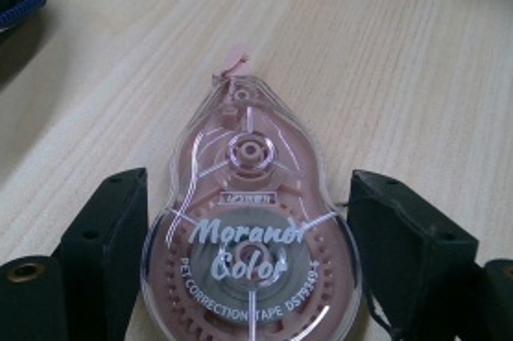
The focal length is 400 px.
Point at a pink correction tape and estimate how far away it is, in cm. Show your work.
Location: (251, 270)
Edge pixels: (142, 267), (323, 193)
Size in the image = √((323 − 142)² + (267 − 193)²) = 196 px
Actual size ≈ 4.1 cm
Depth = focal length × actual size ÷ size in the image = 400 × 4.1 ÷ 196 = 8.4 cm
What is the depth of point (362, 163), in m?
0.12
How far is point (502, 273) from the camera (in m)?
0.07
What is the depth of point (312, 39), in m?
0.15
